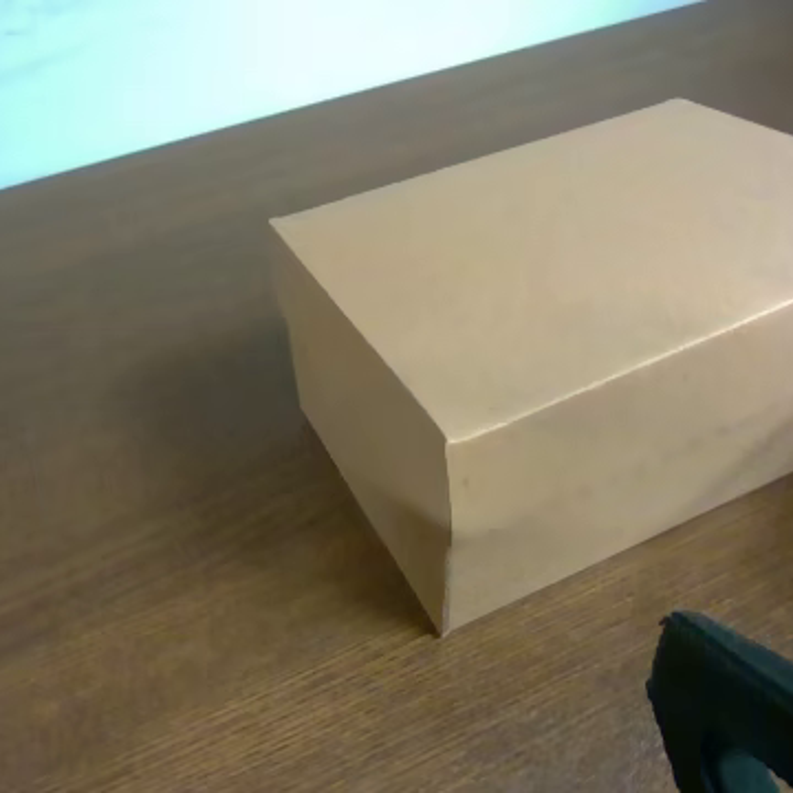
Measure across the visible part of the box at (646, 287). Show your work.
Actual size ≈ 15.9 cm
Edges: (573, 130), (741, 491)
Apparent size = √((741 - 573)² + (491 - 130)²) = 398 px
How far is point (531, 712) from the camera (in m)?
0.227
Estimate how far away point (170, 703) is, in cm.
24.1
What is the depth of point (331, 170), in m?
0.528
